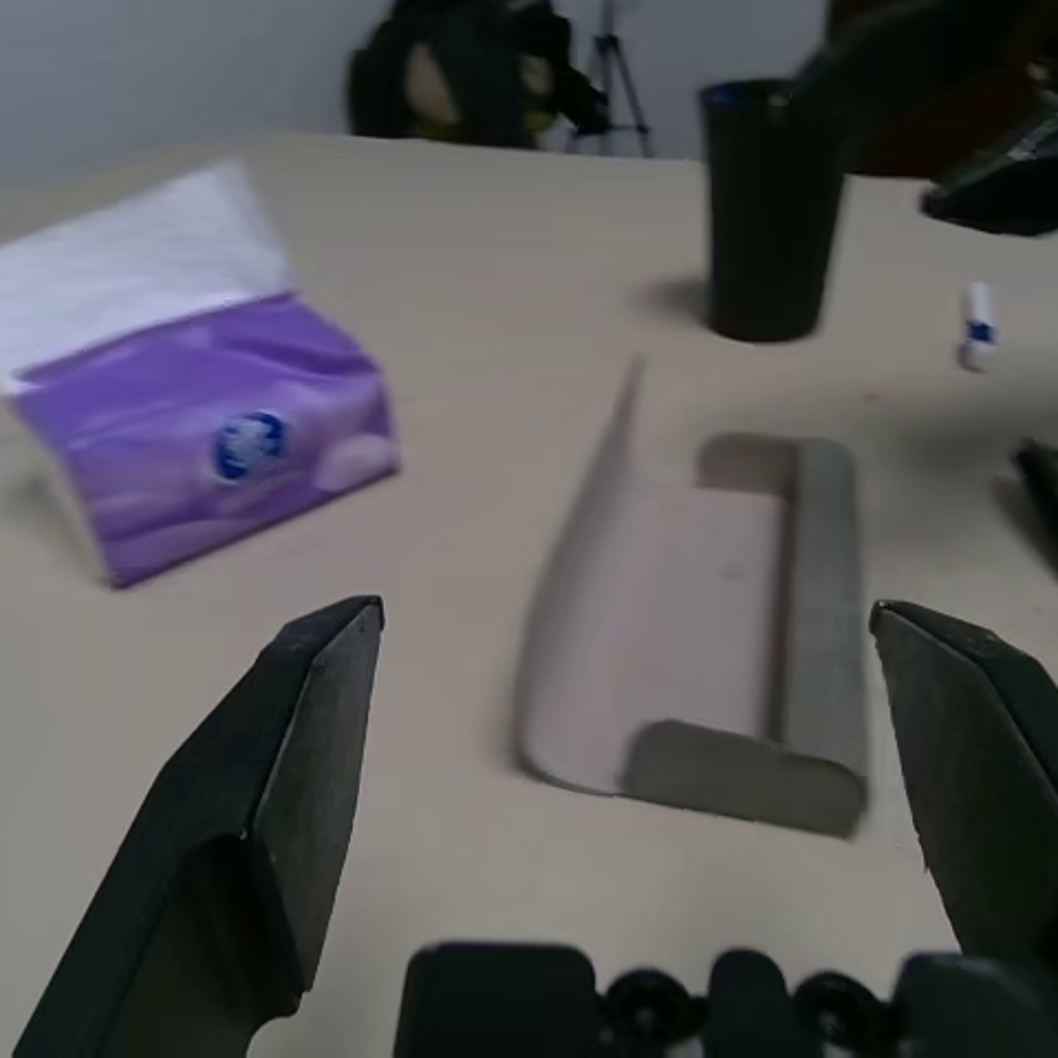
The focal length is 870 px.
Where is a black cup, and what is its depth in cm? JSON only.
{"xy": [774, 164], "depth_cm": 38.7}
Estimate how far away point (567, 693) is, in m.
0.247
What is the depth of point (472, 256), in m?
0.598
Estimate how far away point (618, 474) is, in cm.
34.4
